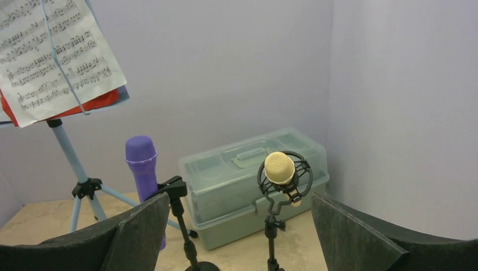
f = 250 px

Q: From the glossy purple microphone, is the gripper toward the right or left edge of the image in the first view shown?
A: right
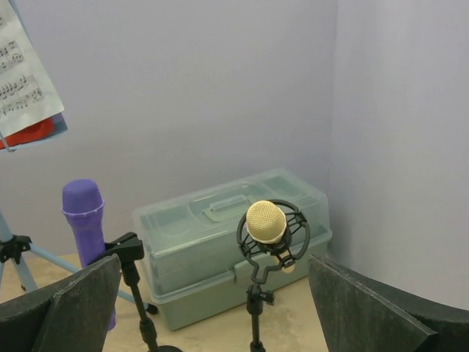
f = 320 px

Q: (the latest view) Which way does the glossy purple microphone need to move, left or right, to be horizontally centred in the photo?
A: right
